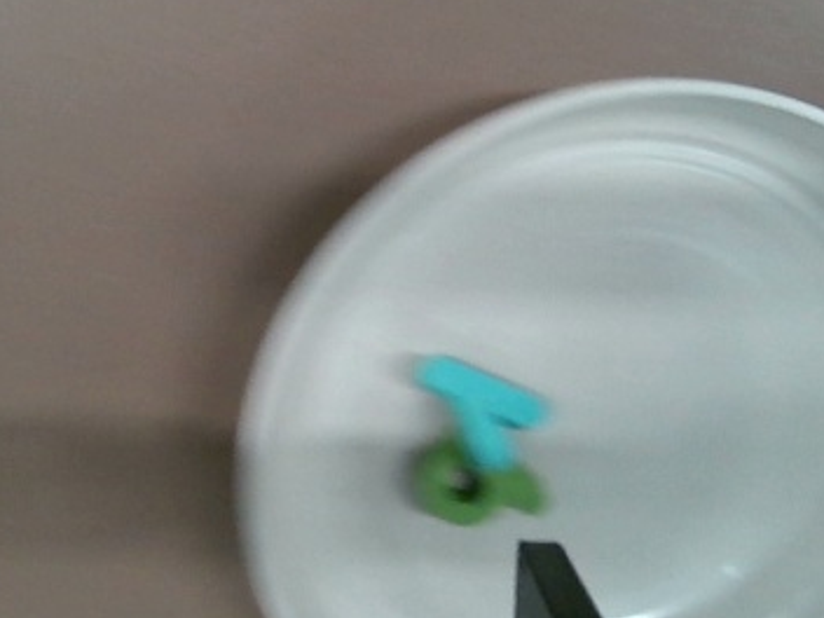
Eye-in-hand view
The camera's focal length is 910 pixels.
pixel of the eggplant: no eggplant in view
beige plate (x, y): (x=785, y=371)
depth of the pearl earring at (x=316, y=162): no pearl earring visible
